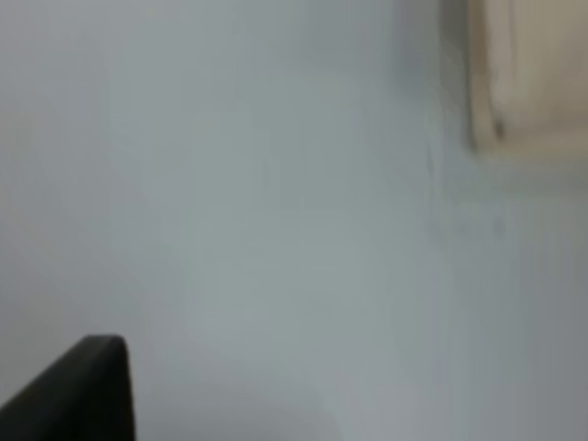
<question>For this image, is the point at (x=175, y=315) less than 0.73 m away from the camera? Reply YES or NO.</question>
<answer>YES</answer>
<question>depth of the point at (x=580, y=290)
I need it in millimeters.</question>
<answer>354 mm</answer>
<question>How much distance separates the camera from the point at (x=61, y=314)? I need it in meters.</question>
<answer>0.359 m</answer>
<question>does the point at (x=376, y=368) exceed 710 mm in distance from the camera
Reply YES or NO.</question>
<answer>NO</answer>
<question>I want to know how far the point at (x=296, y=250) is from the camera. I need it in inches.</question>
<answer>14.1 in</answer>
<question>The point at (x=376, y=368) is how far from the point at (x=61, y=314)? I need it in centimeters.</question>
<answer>13.1 cm</answer>
